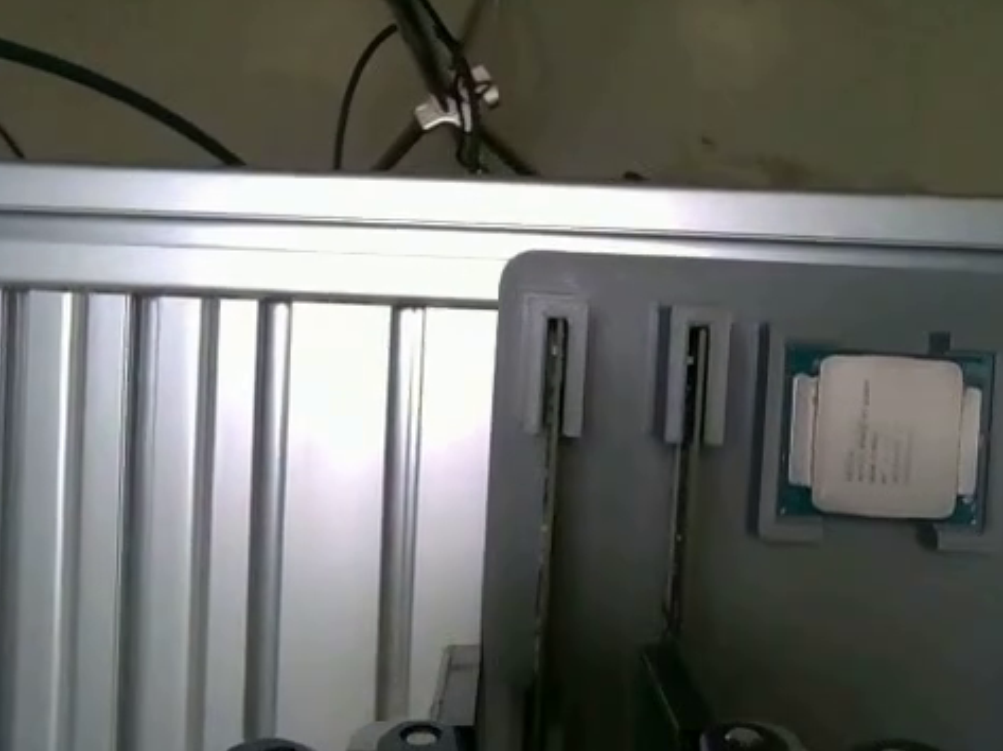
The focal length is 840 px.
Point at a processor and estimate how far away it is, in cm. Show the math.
Location: (881, 440)
Edge pixels: (792, 433), (980, 440)
Size in pixels = √((980 - 792)² + (440 - 433)²) = 188 px
Real size ≈ 4.9 cm
Depth = focal length · real size / size in pixels = 840 · 4.9 / 188 = 21.9 cm
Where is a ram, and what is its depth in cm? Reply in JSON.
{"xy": [548, 539], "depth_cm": 22.5}
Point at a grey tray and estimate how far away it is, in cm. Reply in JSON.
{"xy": [838, 648], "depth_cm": 23.2}
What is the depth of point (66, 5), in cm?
114.3
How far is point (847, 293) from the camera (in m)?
0.230
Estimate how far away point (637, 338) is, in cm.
23.2
